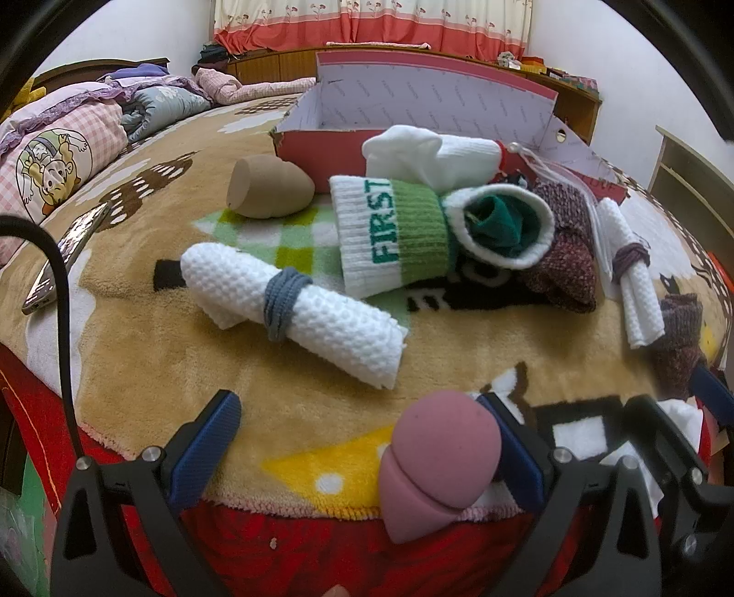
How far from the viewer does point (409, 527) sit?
6.6 cm

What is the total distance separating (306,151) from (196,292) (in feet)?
0.35

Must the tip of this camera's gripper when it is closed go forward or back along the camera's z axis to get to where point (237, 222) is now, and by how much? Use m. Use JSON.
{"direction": "forward", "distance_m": 0.027}

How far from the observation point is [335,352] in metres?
0.10

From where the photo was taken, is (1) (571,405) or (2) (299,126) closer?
(1) (571,405)

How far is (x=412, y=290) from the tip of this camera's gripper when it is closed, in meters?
0.05

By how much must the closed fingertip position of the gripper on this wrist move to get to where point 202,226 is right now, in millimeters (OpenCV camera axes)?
(-99, -92, 27)

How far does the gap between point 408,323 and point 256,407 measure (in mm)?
76

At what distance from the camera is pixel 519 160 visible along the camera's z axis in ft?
0.41

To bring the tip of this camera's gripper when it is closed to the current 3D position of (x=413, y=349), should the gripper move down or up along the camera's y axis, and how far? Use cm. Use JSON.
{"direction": "up", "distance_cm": 1.9}

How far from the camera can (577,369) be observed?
4.38 inches

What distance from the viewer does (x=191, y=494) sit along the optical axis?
2.46 inches

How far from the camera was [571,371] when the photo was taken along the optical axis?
111mm

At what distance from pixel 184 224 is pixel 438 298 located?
0.17 metres

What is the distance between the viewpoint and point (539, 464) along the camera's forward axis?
2.34 inches

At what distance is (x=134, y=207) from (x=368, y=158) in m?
0.25

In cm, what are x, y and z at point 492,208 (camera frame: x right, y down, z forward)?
(5.8, -4.4, 10.2)

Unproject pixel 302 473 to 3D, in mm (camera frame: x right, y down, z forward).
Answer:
(-20, 59, 91)

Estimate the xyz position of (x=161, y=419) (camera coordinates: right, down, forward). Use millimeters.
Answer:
(-88, 48, 100)

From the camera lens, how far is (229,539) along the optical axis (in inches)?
2.89

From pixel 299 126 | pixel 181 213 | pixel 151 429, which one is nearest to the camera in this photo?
pixel 151 429

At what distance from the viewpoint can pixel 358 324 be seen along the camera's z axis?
101 mm

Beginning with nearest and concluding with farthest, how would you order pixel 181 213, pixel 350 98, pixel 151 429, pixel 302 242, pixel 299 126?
pixel 151 429 < pixel 302 242 < pixel 181 213 < pixel 299 126 < pixel 350 98

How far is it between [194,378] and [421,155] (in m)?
0.15

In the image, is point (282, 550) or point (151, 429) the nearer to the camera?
point (282, 550)

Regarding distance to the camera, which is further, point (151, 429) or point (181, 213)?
point (181, 213)

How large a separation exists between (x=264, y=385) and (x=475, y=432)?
8.3cm
